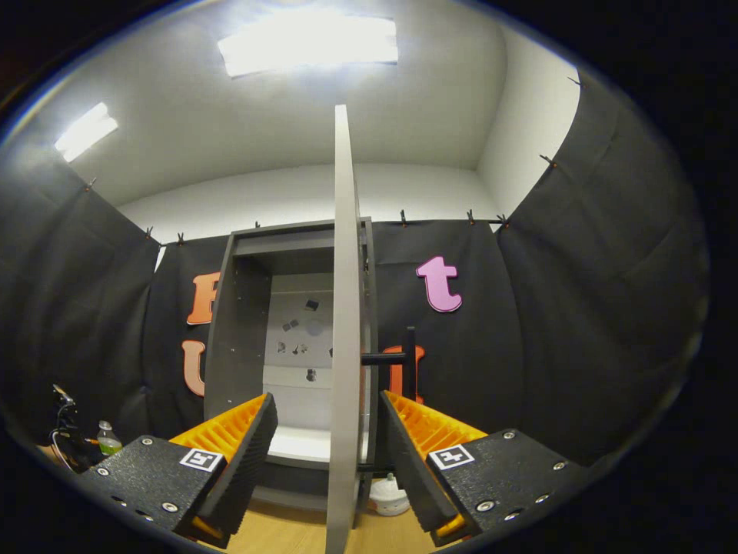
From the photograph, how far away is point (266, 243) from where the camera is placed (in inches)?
27.12

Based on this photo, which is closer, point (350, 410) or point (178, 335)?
point (350, 410)

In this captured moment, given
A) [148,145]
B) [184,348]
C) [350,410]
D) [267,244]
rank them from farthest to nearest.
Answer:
[148,145]
[184,348]
[267,244]
[350,410]

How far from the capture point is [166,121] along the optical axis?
1.164 meters

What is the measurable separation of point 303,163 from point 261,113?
0.761 meters

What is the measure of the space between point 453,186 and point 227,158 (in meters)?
2.198

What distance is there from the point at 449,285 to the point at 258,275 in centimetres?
86.5

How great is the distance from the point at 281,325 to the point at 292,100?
1.910 m

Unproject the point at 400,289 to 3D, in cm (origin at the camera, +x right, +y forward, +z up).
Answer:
(15.2, 118.6, -6.8)

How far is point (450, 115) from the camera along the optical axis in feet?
5.266

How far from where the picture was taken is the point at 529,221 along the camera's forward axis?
997 millimetres

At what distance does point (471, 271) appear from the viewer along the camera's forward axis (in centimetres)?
118.8

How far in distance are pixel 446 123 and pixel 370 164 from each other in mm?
893

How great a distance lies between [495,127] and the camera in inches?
63.14

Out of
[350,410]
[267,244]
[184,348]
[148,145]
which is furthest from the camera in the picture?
[148,145]

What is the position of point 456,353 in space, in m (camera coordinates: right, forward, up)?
(0.411, 1.035, -0.386)

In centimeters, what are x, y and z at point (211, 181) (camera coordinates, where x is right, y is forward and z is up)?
(-165.3, 210.6, 122.1)

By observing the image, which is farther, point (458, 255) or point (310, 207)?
point (310, 207)

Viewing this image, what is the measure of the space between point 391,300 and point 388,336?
19.4 cm

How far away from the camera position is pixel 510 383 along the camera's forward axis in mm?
904

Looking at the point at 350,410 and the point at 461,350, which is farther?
the point at 461,350

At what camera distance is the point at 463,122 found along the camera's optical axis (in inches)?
65.86

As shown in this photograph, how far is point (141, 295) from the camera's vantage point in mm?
948
